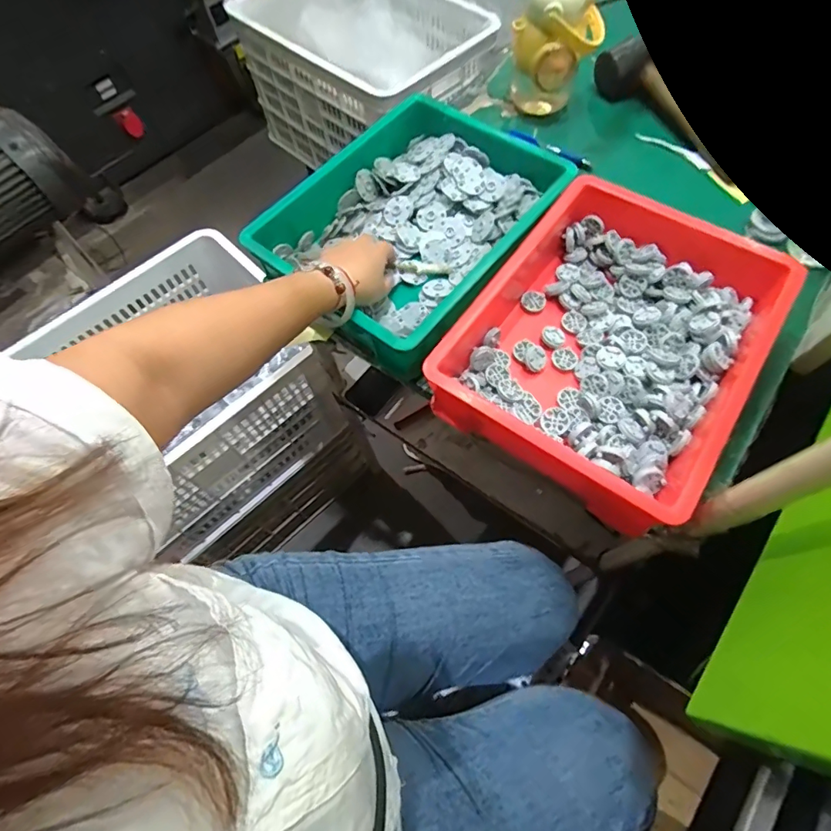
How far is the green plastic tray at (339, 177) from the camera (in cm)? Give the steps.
Edge pixels: (536, 147), (368, 362)
Actual size: about 35.5 cm
Size in the image = sqrt((536 - 368)^2 + (362 - 147)^2) = 273 px
Focal length: about 470 px
Distance from the camera = focal length * actual size / size in the image = 470 * 35.5 / 273 = 61.1 cm
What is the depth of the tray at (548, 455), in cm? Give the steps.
Edge pixels: (737, 233), (600, 521)
Actual size: about 35.7 cm
Size in the image = sqrt((737 - 600)^2 + (521 - 233)^2) = 319 px
Distance from the camera = focal length * actual size / size in the image = 470 * 35.7 / 319 = 52.6 cm
